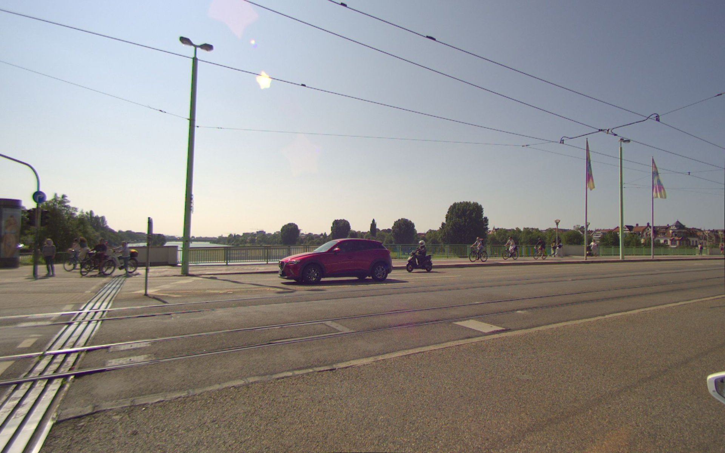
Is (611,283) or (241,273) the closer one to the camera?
(611,283)

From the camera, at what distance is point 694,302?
836cm

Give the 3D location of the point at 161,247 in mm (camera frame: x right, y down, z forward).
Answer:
(-12164, 1052, 22240)

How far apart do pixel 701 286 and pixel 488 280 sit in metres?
6.13

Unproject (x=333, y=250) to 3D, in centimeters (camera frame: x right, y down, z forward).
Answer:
(-110, 69, 1287)

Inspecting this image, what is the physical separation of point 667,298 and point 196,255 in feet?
71.4

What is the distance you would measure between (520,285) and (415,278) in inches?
135

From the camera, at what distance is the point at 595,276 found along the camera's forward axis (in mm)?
13761

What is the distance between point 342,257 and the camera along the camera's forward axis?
12899mm

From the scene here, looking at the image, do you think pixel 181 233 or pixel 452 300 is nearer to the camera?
pixel 452 300

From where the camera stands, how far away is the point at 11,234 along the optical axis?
27068 mm

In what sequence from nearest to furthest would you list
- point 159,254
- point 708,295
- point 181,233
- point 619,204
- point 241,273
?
point 708,295 < point 241,273 < point 181,233 < point 159,254 < point 619,204

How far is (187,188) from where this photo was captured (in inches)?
692

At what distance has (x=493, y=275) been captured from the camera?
13.7m

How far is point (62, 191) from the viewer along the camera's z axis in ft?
148

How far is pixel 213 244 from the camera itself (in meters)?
22.2

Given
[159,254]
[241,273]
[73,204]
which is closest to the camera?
[241,273]

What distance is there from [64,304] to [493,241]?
30.1 m

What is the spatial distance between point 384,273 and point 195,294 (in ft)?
21.9

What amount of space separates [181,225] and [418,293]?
43.0 feet

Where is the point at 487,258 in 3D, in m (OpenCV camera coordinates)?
(8.01, 1.86, 24.45)

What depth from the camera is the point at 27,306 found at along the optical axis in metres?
7.33

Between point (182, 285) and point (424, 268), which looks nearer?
point (182, 285)
